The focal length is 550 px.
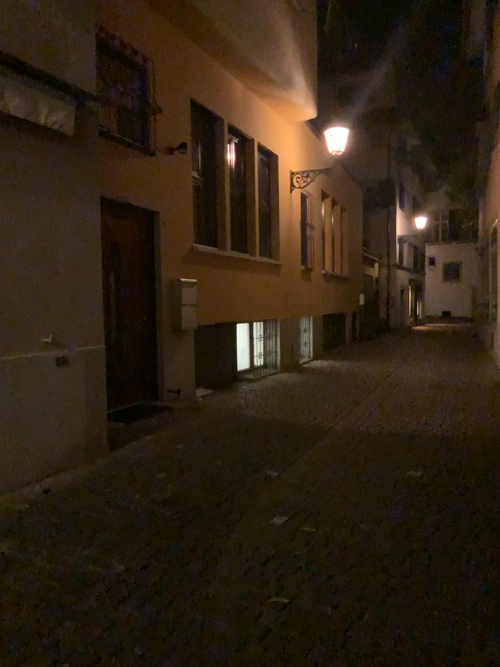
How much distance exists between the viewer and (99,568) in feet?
9.72

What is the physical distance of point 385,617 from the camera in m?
2.52

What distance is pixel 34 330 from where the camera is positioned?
423cm

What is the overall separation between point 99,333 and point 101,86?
2.21 meters

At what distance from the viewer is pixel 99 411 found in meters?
4.97

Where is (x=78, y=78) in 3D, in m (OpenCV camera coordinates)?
(-1.41, -2.04, 4.55)

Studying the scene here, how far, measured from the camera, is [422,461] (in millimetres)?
4652

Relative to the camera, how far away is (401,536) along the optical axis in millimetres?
3293

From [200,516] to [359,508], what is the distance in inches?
42.3

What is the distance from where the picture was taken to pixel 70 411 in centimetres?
459

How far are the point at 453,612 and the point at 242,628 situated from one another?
98 cm

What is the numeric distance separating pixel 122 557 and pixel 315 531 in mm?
1169

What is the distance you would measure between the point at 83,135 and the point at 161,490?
2.95m

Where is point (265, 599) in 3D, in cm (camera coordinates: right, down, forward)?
(8, 133, 269)

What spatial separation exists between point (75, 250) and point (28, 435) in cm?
155

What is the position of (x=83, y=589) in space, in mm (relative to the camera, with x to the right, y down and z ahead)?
(-829, 1314, 2766)

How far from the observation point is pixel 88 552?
3125 millimetres

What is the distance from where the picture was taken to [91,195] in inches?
189
